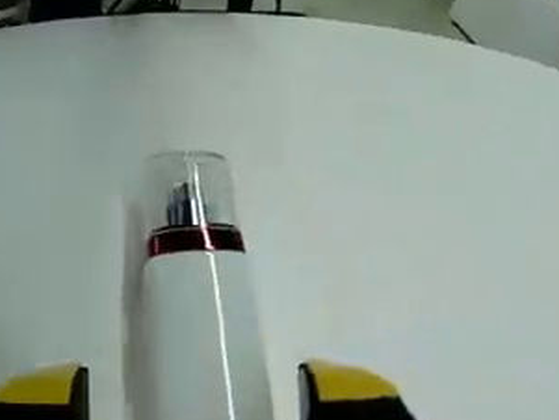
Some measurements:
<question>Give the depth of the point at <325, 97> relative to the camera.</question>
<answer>Estimated at 26.4 centimeters.</answer>
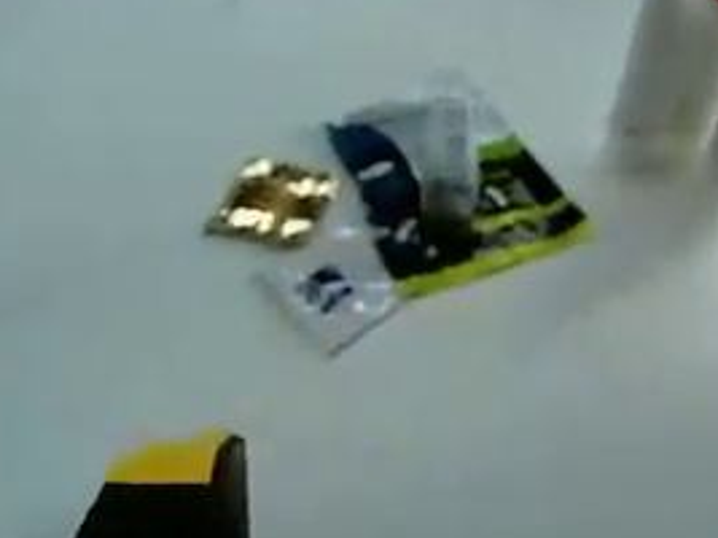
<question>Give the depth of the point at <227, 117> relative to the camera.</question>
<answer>Estimated at 38.1 centimeters.</answer>
